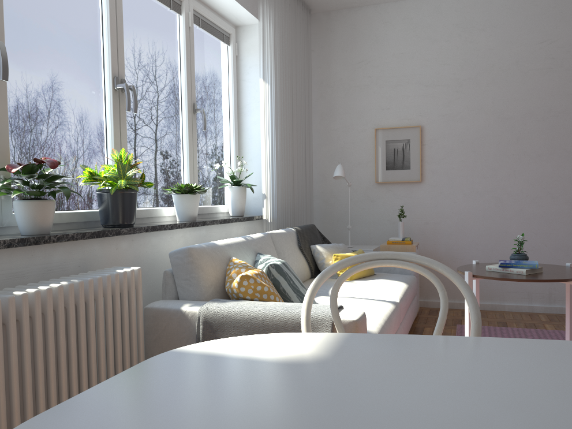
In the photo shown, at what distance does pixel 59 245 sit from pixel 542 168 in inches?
159

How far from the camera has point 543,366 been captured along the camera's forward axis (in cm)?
82

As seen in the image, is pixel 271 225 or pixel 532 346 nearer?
pixel 532 346

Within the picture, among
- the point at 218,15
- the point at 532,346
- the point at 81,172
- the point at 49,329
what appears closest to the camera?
the point at 532,346

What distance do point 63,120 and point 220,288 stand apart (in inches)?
42.3

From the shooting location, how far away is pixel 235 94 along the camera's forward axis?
4.08 meters

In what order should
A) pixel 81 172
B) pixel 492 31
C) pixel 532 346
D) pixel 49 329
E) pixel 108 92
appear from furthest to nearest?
1. pixel 492 31
2. pixel 108 92
3. pixel 81 172
4. pixel 49 329
5. pixel 532 346

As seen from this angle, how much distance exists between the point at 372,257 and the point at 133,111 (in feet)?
6.27

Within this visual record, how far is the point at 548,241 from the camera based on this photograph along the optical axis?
14.8ft

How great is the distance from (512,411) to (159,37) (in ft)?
9.93

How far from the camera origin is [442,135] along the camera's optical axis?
4774 millimetres

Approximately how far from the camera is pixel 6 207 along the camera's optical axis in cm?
205

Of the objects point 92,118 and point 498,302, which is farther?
point 498,302

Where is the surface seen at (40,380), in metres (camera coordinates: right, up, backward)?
(-0.79, -0.54, -1.64)

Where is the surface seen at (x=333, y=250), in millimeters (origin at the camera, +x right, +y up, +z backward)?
(360, -272, -3884)

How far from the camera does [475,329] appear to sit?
1.09m

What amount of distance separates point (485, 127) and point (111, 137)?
3382 millimetres

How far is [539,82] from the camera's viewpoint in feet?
14.7

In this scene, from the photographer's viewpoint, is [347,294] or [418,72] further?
[418,72]

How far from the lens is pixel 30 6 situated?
2230mm

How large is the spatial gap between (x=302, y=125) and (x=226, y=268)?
2.51 m

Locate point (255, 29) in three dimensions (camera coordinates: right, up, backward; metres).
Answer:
(-0.24, 1.46, -4.07)

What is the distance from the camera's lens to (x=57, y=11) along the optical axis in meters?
2.38
